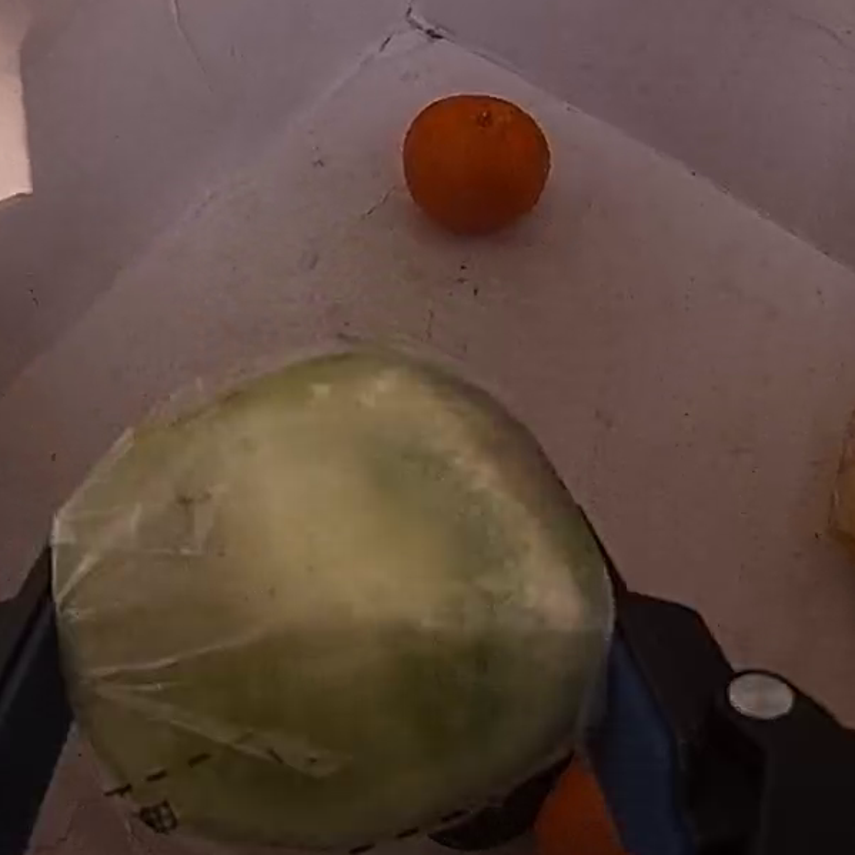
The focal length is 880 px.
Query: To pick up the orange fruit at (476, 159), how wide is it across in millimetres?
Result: around 41 millimeters
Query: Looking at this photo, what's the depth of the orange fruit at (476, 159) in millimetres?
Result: around 232 millimeters
